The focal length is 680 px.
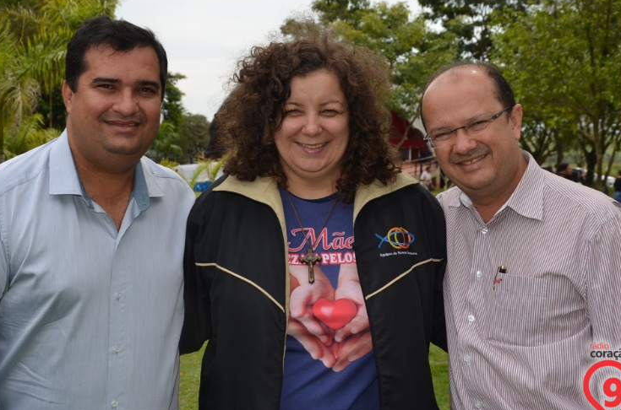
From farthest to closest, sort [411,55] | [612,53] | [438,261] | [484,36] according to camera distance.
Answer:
1. [484,36]
2. [411,55]
3. [612,53]
4. [438,261]

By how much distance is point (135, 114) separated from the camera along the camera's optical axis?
273 centimetres

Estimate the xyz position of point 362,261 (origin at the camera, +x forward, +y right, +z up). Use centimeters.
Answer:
(281, 22, -23)

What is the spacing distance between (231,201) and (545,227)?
4.25 ft

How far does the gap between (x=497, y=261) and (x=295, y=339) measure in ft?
2.86

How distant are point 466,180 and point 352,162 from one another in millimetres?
547

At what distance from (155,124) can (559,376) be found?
190 cm

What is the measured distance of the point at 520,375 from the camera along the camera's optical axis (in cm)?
253

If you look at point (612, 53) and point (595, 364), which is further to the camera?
point (612, 53)

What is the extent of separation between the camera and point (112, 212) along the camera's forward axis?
281 cm

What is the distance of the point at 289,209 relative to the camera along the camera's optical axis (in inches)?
117

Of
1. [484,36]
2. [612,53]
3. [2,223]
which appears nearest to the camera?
[2,223]

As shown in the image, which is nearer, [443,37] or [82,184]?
[82,184]

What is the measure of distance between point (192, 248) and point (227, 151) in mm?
599

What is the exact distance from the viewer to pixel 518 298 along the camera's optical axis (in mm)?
2578

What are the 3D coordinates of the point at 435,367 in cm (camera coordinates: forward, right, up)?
(739, 136, -177)

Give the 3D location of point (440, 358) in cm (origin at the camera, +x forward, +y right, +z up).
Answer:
(785, 150, -177)

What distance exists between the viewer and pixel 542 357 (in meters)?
2.52

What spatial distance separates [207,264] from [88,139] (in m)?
0.70

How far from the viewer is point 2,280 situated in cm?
243

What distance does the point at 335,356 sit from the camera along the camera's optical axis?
2.77 metres

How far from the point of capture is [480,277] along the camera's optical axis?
2.73 m

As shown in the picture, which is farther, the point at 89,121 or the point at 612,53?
the point at 612,53
